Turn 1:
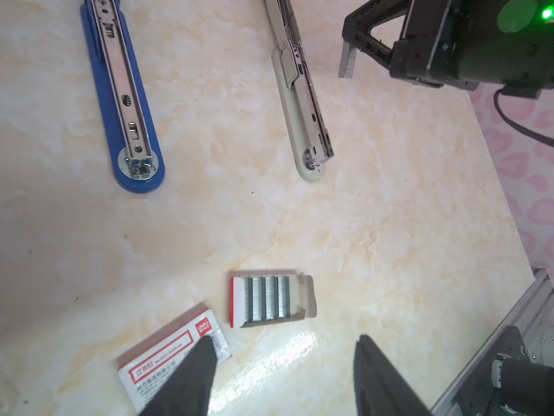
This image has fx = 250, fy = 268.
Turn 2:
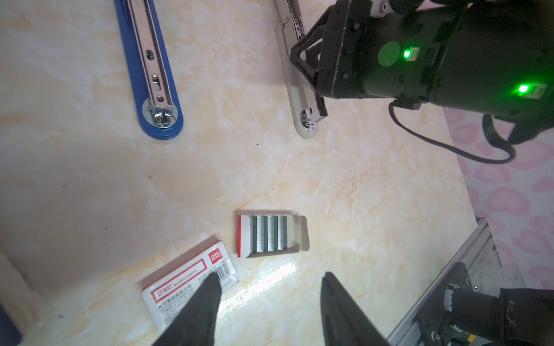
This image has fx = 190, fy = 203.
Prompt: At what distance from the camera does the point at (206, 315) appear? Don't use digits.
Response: three inches

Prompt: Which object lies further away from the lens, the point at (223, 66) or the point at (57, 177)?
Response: the point at (223, 66)

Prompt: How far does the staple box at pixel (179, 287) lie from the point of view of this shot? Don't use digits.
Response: six inches

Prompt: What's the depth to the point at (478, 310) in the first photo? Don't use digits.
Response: fifteen inches

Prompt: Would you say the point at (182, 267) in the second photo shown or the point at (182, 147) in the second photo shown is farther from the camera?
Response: the point at (182, 147) in the second photo shown

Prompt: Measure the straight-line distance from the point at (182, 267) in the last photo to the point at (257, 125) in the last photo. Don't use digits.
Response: six inches

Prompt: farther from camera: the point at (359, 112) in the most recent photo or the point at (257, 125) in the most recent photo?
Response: the point at (359, 112) in the most recent photo

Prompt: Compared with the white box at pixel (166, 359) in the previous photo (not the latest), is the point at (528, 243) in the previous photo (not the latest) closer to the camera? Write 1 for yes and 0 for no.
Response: 0

